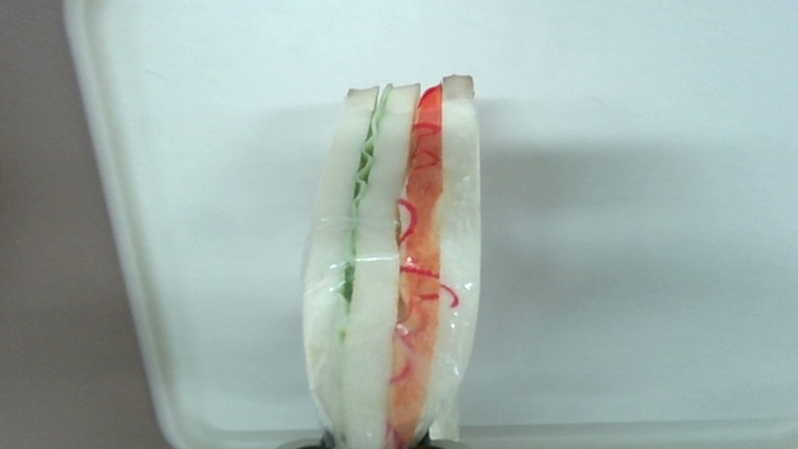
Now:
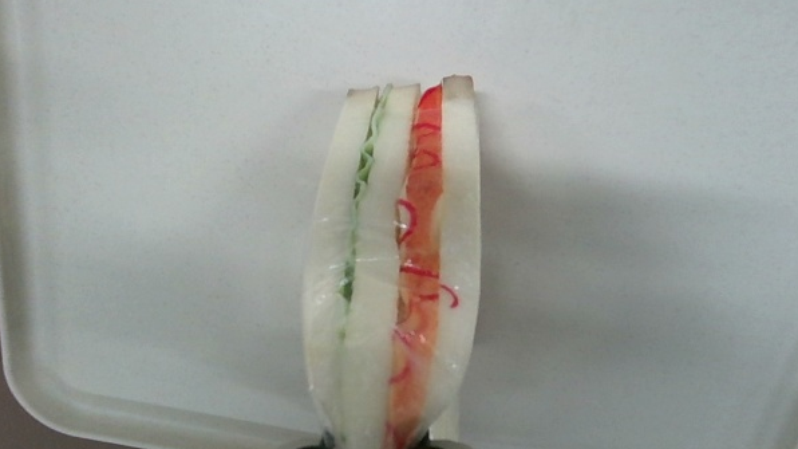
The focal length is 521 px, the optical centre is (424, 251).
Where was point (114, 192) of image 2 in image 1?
[230, 254]
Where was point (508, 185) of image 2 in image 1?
[566, 179]
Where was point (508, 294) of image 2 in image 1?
[581, 271]
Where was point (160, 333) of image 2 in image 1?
[285, 366]
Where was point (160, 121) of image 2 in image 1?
[260, 186]
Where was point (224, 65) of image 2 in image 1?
[308, 128]
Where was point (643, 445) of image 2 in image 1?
[722, 378]
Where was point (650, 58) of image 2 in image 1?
[669, 47]
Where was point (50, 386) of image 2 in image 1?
[199, 431]
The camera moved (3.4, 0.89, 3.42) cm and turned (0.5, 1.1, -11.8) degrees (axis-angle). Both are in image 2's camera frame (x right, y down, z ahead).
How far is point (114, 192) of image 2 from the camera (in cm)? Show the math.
Same point in image 1: (230, 254)
Lens distortion: small
Corrected for the turn = (230, 254) rotated by (-0.5, -1.1, 11.8) degrees = (222, 218)
Shift in x = 222 - 114 = 108 px
Pixels from centre = 222 - 424 = -202 px
Depth = (focal length * move right - pixels from centre * move ahead) / shift = (521 * 3.4 - (-202) * 3.42) / 108 = (1771.4 - (-690.84)) / 108 = 2462.24 / 108 = 22.8 cm
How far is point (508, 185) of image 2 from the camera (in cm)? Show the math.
Same point in image 1: (566, 179)
Lens distortion: small
Corrected for the turn = (566, 179) rotated by (-0.5, -1.1, 11.8) degrees = (566, 213)
Shift in x = 566 - 508 = 58 px
Pixels from centre = 566 - 424 = 142 px
Depth = (focal length * move right - pixels from centre * move ahead) / shift = (521 * 3.4 - 142 * 3.42) / 58 = (1771.4 - 485.64) / 58 = 1285.76 / 58 = 22.2 cm
